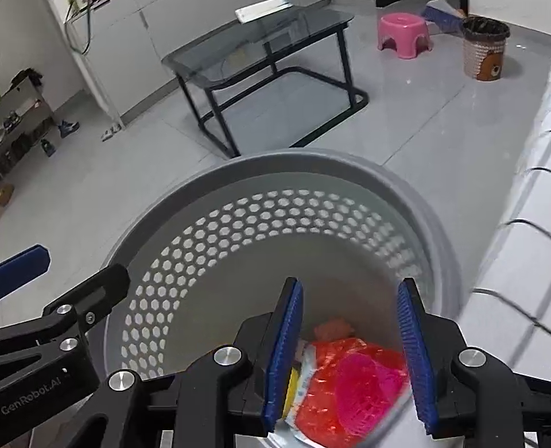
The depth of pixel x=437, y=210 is 105.7 cm.
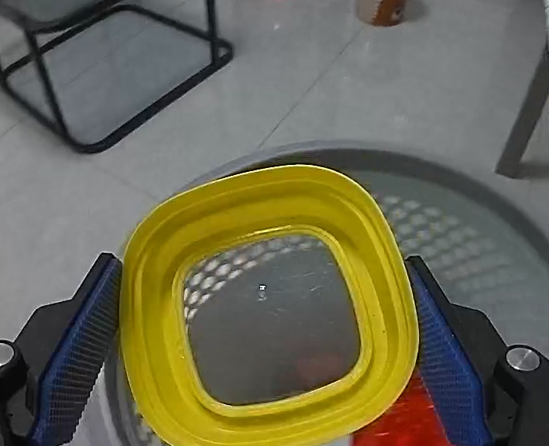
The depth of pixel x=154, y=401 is 10.6 cm.
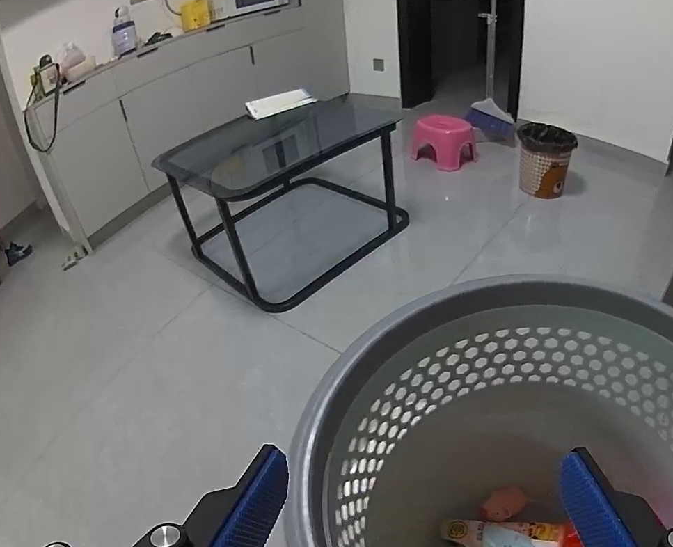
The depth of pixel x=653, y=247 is 132.6 cm.
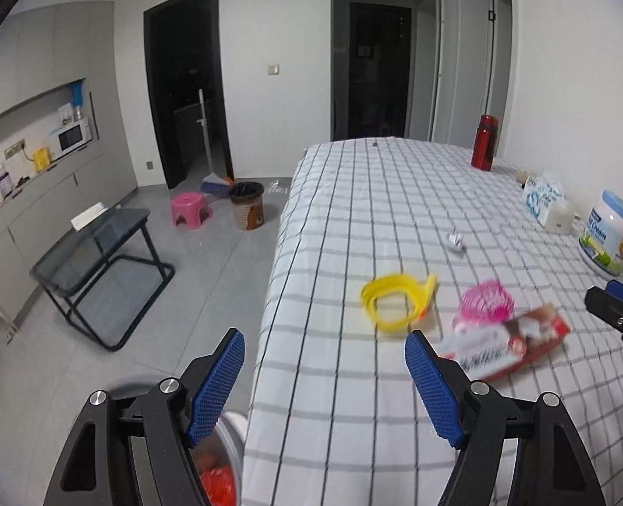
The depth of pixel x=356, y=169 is 66.9 cm.
